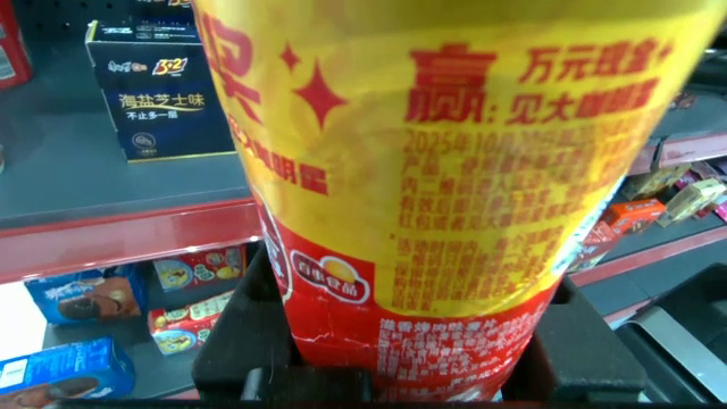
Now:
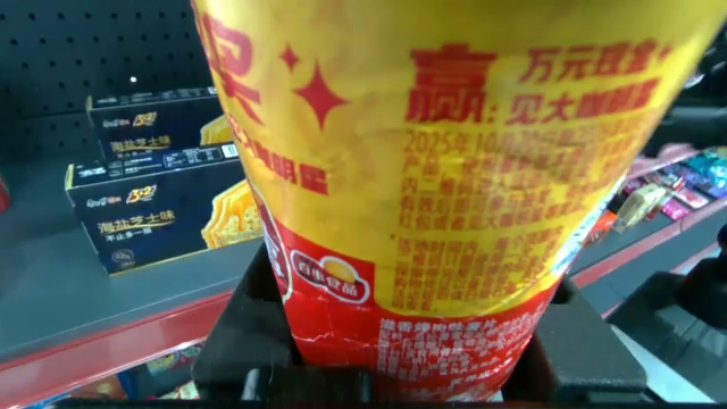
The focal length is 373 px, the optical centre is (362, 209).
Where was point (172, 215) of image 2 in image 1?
[201, 100]
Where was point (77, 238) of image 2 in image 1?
[99, 120]
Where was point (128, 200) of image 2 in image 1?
[155, 71]
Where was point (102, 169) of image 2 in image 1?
[129, 30]
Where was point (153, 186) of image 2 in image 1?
[184, 60]
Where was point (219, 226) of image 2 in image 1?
hidden
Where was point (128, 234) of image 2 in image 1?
[152, 115]
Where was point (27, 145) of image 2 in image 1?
[55, 22]
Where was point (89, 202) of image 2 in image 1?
[111, 65]
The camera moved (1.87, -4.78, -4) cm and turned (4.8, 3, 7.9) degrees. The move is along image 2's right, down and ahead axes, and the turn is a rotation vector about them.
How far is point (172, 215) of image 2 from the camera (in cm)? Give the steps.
In image 1: (201, 100)
Lens distortion: small
With the camera's turn undone = (201, 100) rotated by (-4.8, -3, -7.9) degrees = (169, 155)
Shift in y = 155 - 215 = -60 px
Pixels from centre = 155 - 209 = -54 px
Depth = (focal length * move down - pixels from centre * move ahead) / shift = (373 * (-4.78) - (-54) * (-4)) / (-60) = (-1782.94 - 216) / (-60) = -1998.94 / (-60) = 33.3 cm
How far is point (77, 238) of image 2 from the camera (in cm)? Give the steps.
In image 1: (99, 120)
Lens distortion: small
With the camera's turn undone = (99, 120) rotated by (-4.8, -3, -7.9) degrees = (64, 189)
Shift in y = 189 - 238 = -49 px
Pixels from centre = 189 - 209 = -20 px
Depth = (focal length * move down - pixels from centre * move ahead) / shift = (373 * (-4.78) - (-20) * (-4)) / (-49) = (-1782.94 - 80) / (-49) = -1862.94 / (-49) = 38.0 cm
